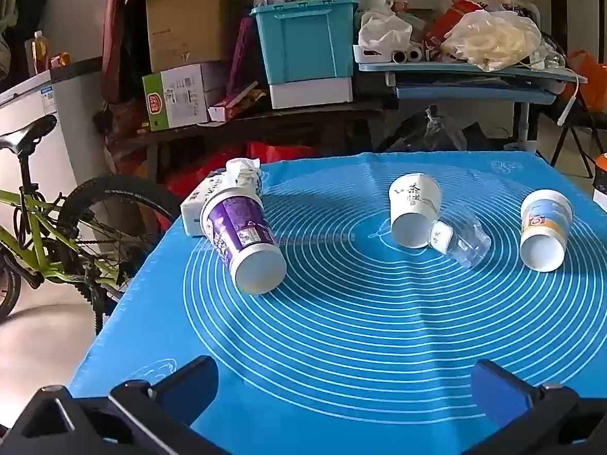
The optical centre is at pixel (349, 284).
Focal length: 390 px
Operator: Tell me the x, y and z of the green bicycle as seen from the camera, in cm, with x right, y down, z forward.
Robot: [-63.6, -7.1, 79.6]
Operator: How is the purple cup positioned relative to the camera? Give its x, y, z in cm, where the axes are x right, y down, z forward.
Robot: [-11.7, -4.9, 38.1]
